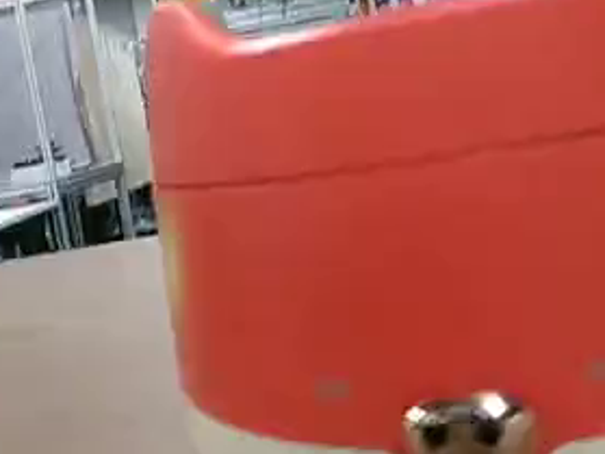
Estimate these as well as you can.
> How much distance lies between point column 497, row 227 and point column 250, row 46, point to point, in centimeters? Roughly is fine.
About 7 cm
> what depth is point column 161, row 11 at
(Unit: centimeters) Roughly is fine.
About 21 cm
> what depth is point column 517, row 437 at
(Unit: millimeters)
About 176 mm
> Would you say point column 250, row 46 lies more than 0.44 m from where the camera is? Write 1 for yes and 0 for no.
0
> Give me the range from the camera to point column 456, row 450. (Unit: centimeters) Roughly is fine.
About 18 cm
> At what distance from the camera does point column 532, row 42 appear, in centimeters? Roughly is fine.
About 17 cm
